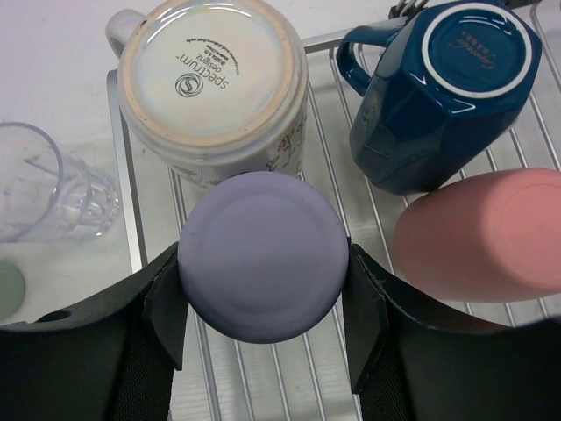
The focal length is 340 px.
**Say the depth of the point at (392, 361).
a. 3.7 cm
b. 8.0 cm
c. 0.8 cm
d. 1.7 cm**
b. 8.0 cm

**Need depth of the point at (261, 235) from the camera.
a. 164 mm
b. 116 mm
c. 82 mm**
b. 116 mm

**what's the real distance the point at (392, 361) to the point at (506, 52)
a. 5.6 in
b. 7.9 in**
a. 5.6 in

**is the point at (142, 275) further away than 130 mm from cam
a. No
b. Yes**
a. No

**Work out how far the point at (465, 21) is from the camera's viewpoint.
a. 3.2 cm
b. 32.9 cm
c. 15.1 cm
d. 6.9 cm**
c. 15.1 cm

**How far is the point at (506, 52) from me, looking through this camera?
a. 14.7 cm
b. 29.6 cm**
a. 14.7 cm

